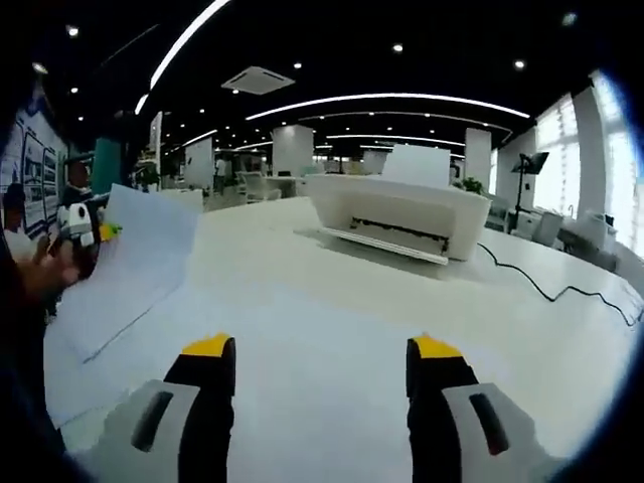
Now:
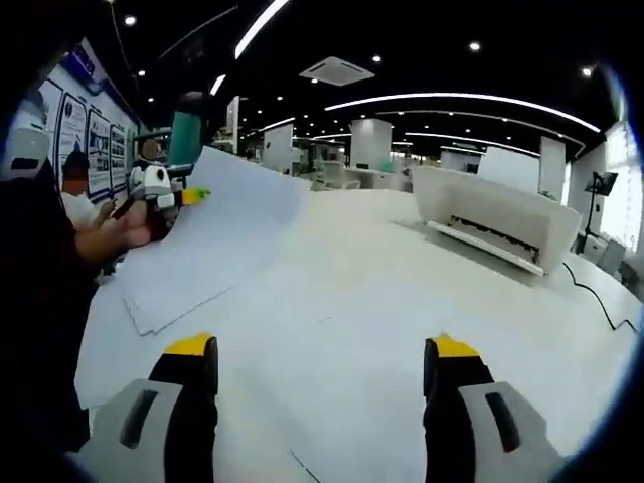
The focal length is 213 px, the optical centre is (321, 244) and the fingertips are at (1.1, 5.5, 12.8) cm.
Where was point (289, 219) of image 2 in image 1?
[189, 244]
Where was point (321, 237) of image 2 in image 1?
[217, 258]
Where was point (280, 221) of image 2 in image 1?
[183, 246]
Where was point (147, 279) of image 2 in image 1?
[80, 312]
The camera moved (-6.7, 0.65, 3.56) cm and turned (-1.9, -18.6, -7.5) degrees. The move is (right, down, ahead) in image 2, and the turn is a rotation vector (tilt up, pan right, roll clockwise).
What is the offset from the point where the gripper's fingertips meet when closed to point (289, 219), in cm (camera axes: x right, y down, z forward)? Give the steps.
Same point in image 1: (189, 244)
Lens distortion: too large to triangulate
Estimated depth ~ 32.8 cm
Right of the camera = (x - centre x) * depth / focal length = (289 - 321) * 32.8 / 213 = -4.9 cm
Down from the camera = (y - centre y) * depth / focal length = (219 - 244) * 32.8 / 213 = -3.8 cm
From the fingertips = (right, down, depth) - fingertips = (-4.9, -3.8, 32.8) - (1.1, 5.5, 12.8) = (-6.0, -9.3, 20.0) cm
Between the fingers? no
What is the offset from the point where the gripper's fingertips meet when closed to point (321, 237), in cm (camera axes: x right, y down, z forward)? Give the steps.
Same point in image 1: (217, 258)
Lens distortion: too large to triangulate
Estimated depth ~ 38.1 cm
Right of the camera = (x - centre x) * depth / focal length = (321 - 321) * 38.1 / 213 = 0.0 cm
Down from the camera = (y - centre y) * depth / focal length = (237 - 244) * 38.1 / 213 = -1.3 cm
From the fingertips = (right, down, depth) - fingertips = (0.0, -1.3, 38.1) - (1.1, 5.5, 12.8) = (-1.1, -6.8, 25.3) cm
Between the fingers? no
